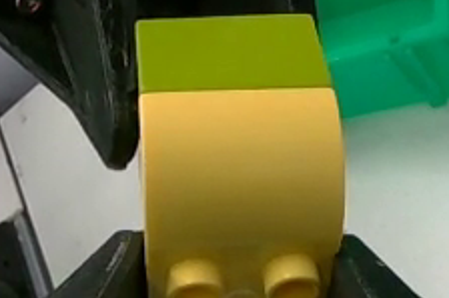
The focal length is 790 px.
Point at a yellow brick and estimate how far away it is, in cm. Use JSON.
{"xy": [243, 187], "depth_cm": 12.2}
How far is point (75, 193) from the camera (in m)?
0.698
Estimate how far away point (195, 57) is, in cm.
13.0
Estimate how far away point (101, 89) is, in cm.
15.4
